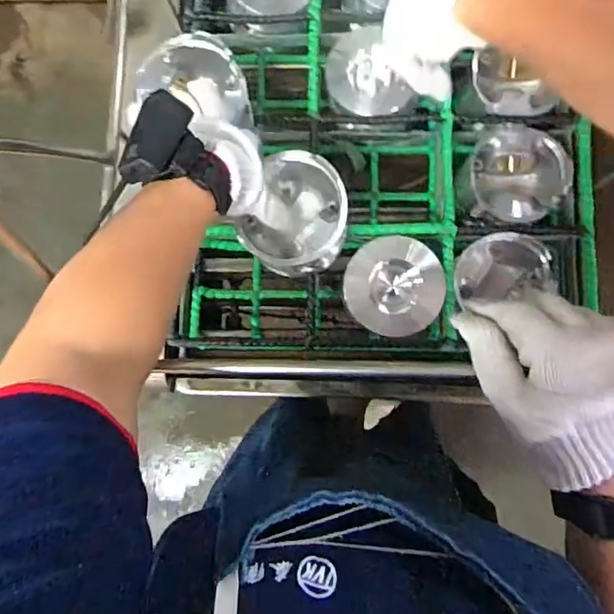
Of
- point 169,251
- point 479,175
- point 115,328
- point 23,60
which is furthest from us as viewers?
point 23,60

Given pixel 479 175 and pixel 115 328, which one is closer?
pixel 115 328

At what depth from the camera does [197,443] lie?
1.366 m

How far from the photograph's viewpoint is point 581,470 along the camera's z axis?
323 millimetres

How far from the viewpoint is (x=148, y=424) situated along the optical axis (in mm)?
1327

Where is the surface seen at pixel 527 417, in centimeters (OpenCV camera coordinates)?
(13.7, 6.8, 33.4)

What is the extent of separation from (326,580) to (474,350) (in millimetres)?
177

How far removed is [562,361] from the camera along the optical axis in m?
0.324

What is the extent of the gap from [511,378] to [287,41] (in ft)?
1.842

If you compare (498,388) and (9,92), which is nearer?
(498,388)

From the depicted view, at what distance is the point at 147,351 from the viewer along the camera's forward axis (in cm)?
35.5

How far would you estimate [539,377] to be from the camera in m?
0.330

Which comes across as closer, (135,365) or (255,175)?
(135,365)

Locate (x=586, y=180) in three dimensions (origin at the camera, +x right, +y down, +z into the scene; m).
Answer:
(0.313, -0.142, 0.594)

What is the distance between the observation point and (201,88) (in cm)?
53.3

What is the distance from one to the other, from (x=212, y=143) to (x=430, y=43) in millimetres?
195

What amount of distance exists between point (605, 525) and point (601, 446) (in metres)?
0.053

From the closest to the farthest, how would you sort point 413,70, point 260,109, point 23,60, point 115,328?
point 115,328
point 413,70
point 260,109
point 23,60

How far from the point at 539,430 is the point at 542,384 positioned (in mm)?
29

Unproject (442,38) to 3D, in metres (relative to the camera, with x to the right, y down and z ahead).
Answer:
(0.108, -0.216, 0.423)

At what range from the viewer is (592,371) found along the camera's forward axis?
1.060ft

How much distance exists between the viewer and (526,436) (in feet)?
1.105

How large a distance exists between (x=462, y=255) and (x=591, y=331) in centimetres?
27.6
